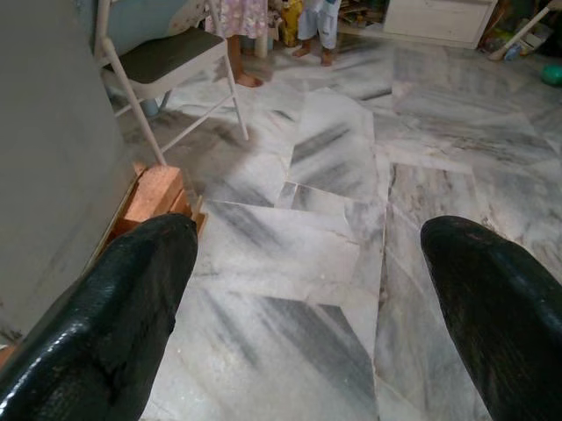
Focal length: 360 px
The straight-line distance between the surface at x=371, y=325 and the surface at x=313, y=265 is 22.5 cm.
Of the surface at x=313, y=265 and the surface at x=158, y=248, the one farther from the camera is the surface at x=313, y=265.
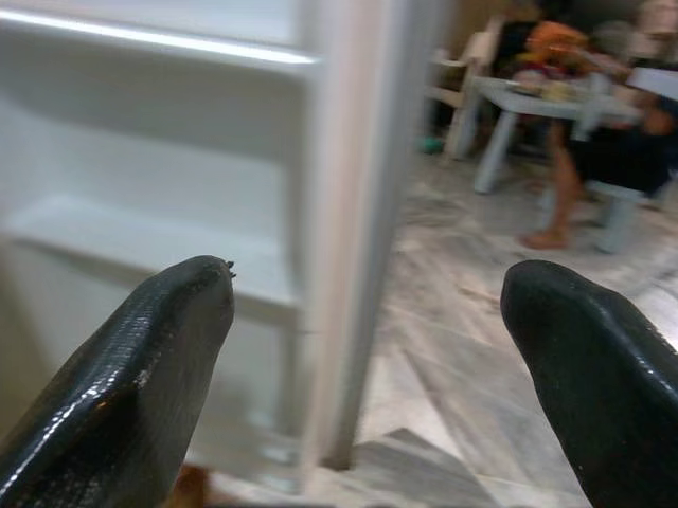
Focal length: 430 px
The straight-line distance between the surface at x=461, y=431 and the surface at x=177, y=309 is 107.8 cm.
Of the surface at x=461, y=431 and the surface at x=200, y=382, the one farther from the camera is the surface at x=461, y=431.
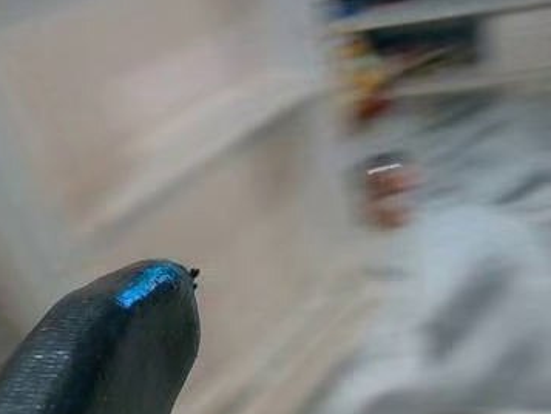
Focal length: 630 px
The straight-line distance between the surface at x=252, y=17 and the surface at x=57, y=394 is 89.0 cm.
Of the surface at x=88, y=334 and the surface at x=252, y=17, the one farther from the camera is the surface at x=252, y=17.
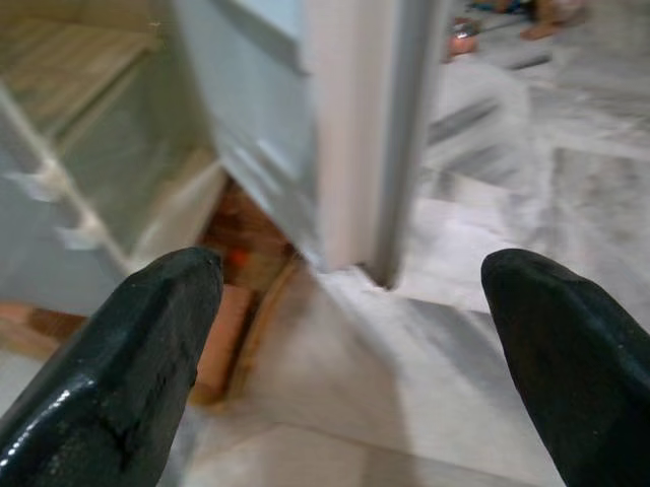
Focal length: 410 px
The straight-line distance between the surface at x=374, y=232 and the surface at x=145, y=281 is 52.5 cm.
Of the surface at x=449, y=372 and the surface at x=33, y=167, the one farther from the camera is the surface at x=449, y=372.
